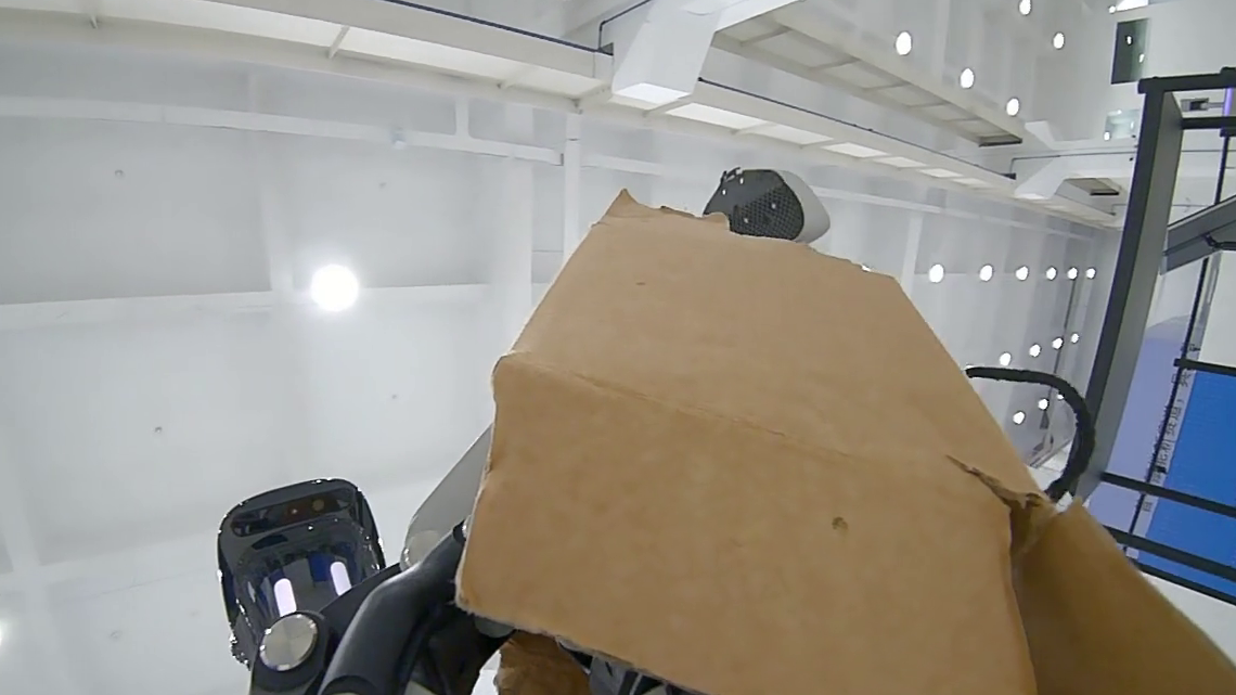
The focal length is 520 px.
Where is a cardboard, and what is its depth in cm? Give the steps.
Location: (748, 487)
Opposite edges: (494, 383), (1009, 557)
Size in the image = √((1009 - 494)² + (557 - 383)²) = 544 px
Real size ≈ 7.9 cm
Depth = focal length · real size / size in the image = 520 · 7.9 / 544 = 7.6 cm
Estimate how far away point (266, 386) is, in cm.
354.4
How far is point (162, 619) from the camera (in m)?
3.580
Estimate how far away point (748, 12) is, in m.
3.257
